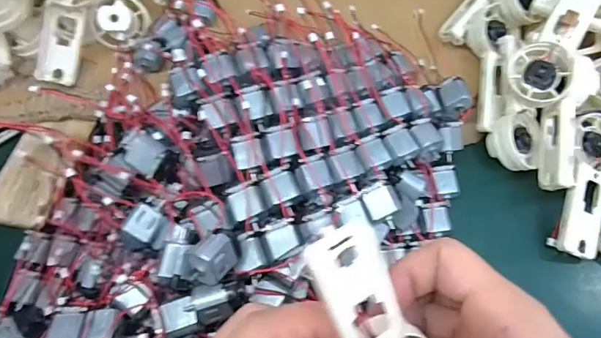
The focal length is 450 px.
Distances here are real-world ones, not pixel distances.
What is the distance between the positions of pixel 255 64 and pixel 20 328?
0.644 feet

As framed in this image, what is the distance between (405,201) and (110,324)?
0.175 m

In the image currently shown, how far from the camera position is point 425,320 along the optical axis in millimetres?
213

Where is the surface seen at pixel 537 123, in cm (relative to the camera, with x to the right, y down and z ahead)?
(16.3, -3.1, 29.3)

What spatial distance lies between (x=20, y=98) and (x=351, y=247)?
0.319 meters

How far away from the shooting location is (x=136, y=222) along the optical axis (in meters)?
0.245

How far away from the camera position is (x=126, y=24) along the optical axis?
13.21 inches

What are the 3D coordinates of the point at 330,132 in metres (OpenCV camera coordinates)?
(0.019, -0.022, 0.266)

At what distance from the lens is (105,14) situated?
0.330 m

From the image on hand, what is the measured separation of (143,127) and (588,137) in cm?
27.7

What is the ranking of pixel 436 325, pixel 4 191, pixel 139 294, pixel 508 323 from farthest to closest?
pixel 4 191, pixel 139 294, pixel 436 325, pixel 508 323

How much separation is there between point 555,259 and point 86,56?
0.357m

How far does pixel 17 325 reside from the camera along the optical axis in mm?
276

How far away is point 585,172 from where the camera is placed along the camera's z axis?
0.880ft

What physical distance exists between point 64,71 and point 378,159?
24.4cm

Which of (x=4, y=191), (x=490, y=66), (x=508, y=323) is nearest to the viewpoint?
(x=508, y=323)

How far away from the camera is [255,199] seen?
0.248m

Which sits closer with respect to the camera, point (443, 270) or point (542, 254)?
point (443, 270)

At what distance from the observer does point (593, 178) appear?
269mm

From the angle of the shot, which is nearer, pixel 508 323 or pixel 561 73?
pixel 508 323

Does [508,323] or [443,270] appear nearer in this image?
[508,323]

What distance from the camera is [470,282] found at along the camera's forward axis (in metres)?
0.176

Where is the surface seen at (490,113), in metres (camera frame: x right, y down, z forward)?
(0.132, -0.039, 0.297)
